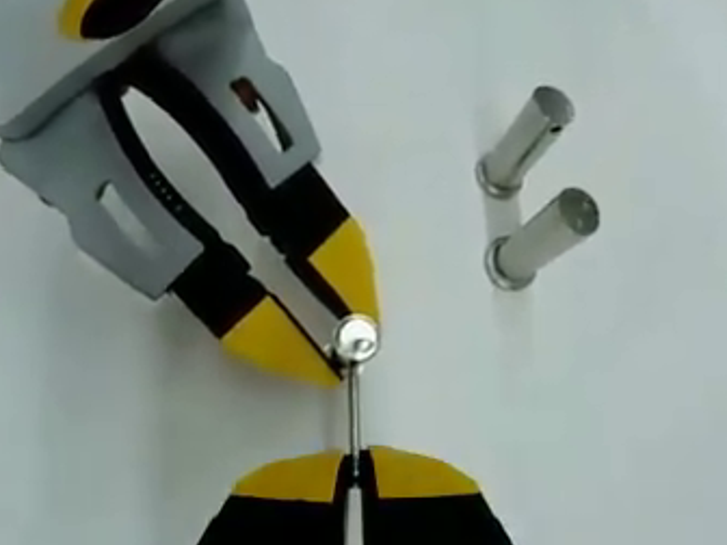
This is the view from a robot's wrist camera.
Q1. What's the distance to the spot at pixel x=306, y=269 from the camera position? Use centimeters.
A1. Roughly 14.2 cm.

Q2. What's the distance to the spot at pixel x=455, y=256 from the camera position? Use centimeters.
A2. Roughly 20.9 cm.

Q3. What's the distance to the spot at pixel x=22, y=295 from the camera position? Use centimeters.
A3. Roughly 17.6 cm.

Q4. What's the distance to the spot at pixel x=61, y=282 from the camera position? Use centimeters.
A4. Roughly 18.1 cm.

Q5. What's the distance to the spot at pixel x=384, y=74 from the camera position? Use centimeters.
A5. Roughly 23.7 cm.

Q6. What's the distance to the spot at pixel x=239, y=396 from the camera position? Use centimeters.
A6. Roughly 17.9 cm.

